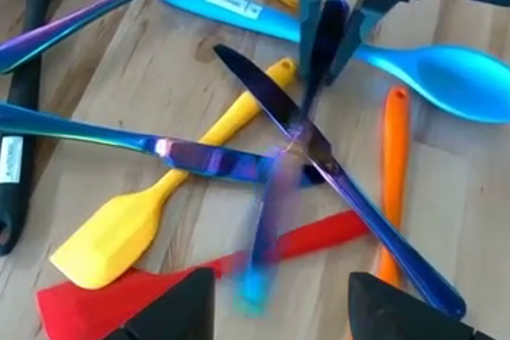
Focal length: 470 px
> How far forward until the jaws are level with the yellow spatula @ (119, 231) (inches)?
Estimated 6.1 in.
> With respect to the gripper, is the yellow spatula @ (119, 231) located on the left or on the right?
Easy: left.
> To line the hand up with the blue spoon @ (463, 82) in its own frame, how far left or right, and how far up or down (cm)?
The sideways and vertical offset from the gripper's axis to the blue spoon @ (463, 82) is 15.0 cm right and 3.1 cm up.
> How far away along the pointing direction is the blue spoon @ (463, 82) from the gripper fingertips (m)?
Close to 0.243 m.
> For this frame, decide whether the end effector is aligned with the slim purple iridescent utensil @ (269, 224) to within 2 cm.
no
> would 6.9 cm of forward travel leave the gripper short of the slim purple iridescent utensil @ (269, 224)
yes
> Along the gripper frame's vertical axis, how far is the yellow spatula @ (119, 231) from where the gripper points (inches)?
For the arm to point straight at the yellow spatula @ (119, 231), its up/down shift in the gripper frame is 1.9 in down.
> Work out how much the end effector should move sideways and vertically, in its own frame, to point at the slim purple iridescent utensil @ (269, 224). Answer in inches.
The gripper should go 0.4 in right and 1.9 in down.
